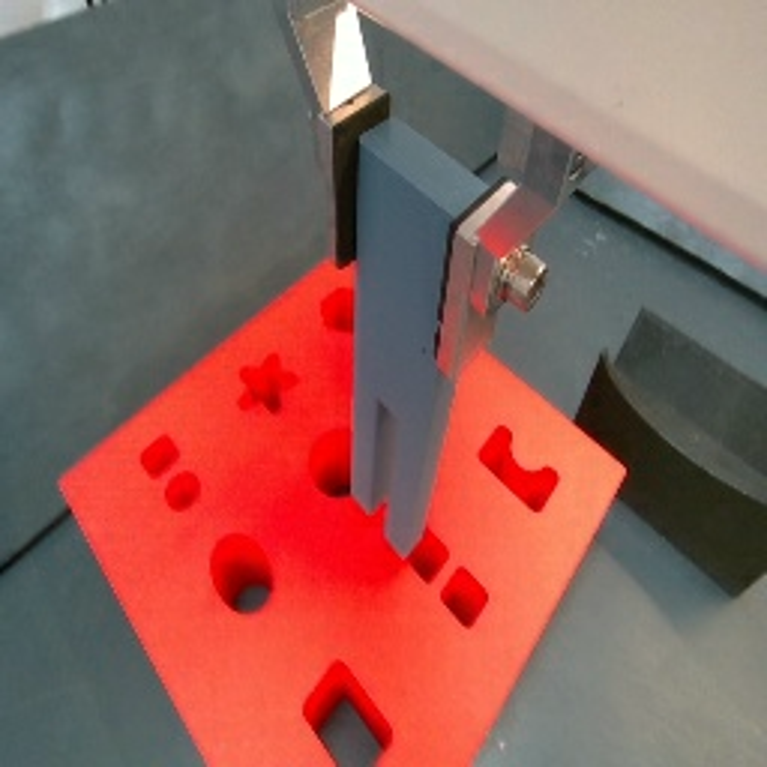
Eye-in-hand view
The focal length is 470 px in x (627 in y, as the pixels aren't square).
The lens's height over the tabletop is 11 inches.
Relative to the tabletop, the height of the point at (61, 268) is 3 inches.
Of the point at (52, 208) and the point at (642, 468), the point at (52, 208) is higher.
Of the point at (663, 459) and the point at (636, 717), the point at (636, 717) is lower.
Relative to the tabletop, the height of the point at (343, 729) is 0 inches.
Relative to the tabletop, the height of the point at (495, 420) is 2 inches.
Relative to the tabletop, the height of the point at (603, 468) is 2 inches.
